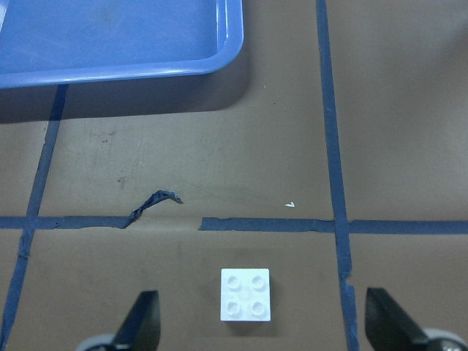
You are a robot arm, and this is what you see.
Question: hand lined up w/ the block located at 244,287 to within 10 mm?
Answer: no

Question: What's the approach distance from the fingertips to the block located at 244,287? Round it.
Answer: 6 cm

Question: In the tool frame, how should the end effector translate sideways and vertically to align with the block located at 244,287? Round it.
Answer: 1 cm to the left and 2 cm down

